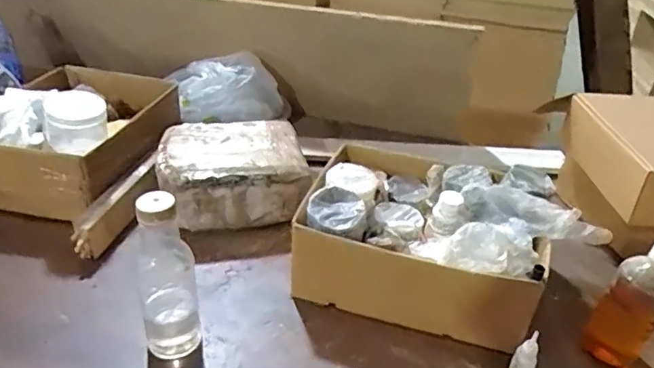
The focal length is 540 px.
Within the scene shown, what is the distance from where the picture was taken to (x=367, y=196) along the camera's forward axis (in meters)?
0.732

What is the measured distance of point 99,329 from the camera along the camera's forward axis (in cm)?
67.4

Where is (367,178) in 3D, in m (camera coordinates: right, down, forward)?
(0.057, -0.008, 0.751)

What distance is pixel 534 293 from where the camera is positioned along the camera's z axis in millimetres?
619

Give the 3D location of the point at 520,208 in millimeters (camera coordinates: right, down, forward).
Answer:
(253, 32, 695)

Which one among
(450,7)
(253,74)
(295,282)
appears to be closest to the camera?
(295,282)

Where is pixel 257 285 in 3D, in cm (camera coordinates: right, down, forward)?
(-9.7, 14.2, 75.4)

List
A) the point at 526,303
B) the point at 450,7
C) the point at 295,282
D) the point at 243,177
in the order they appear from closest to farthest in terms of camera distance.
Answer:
the point at 526,303
the point at 295,282
the point at 243,177
the point at 450,7

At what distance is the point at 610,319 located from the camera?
0.632 metres

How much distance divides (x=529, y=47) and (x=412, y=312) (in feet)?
3.622

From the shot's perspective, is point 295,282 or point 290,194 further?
point 290,194

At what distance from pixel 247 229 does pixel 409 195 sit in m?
0.259

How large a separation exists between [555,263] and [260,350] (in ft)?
1.586

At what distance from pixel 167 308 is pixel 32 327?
18.3 centimetres

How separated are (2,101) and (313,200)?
0.564 meters

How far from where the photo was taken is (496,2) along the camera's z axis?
1.540 meters

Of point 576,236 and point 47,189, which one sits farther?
point 47,189

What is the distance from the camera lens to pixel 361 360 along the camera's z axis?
0.652 meters

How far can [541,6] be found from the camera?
1.482 metres

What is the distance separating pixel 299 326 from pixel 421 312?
159mm

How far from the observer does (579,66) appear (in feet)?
7.591

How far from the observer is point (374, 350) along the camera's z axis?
66.4 cm

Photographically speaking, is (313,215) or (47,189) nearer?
(313,215)
